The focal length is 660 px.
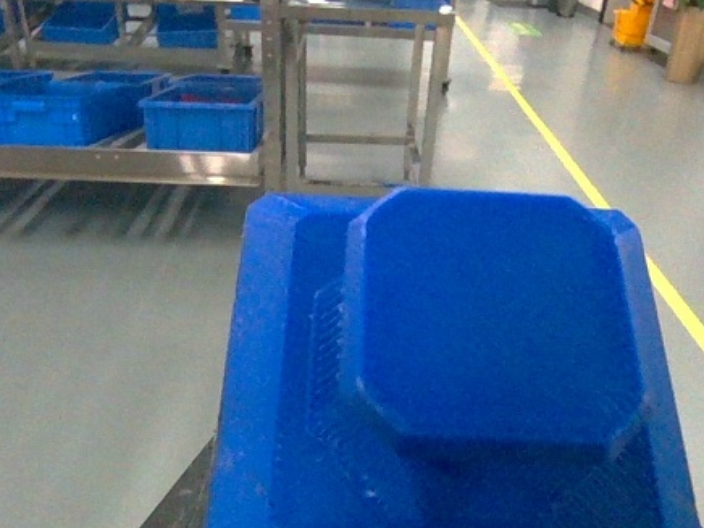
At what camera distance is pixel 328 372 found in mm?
64

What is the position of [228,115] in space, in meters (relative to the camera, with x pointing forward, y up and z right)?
(2.041, 0.458, -0.381)

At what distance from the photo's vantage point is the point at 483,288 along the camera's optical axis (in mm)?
63

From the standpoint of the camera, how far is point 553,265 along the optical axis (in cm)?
6.6

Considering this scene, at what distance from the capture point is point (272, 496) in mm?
59

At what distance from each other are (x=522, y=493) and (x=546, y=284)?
0.067 feet

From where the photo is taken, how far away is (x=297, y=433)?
62 mm

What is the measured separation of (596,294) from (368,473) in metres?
0.029

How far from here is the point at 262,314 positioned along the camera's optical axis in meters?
0.067

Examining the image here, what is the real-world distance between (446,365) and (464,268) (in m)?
0.010

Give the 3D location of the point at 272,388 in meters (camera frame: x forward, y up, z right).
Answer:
(0.064, -0.012, -0.008)

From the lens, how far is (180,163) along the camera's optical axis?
2066 mm

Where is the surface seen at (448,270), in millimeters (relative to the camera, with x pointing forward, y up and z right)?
(63, -1, 9)

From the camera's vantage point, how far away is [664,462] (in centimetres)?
6.6

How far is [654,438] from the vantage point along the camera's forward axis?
0.067m

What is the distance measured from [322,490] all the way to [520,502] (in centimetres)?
1.9
